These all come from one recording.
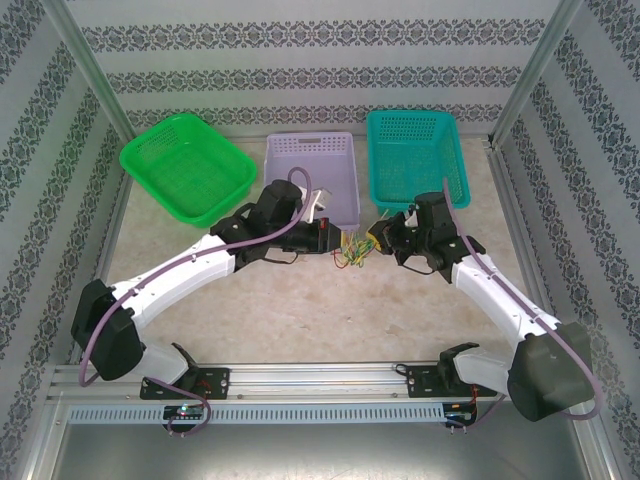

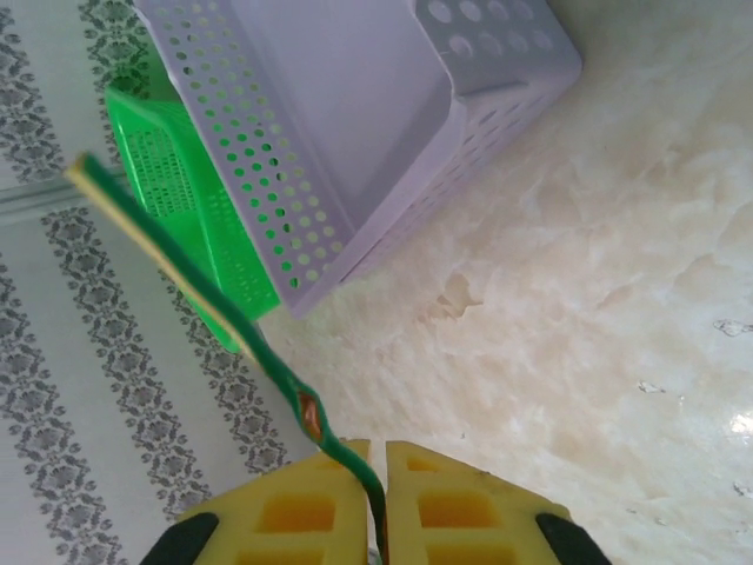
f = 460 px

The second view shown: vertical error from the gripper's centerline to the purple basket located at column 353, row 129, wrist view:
Up 3 centimeters
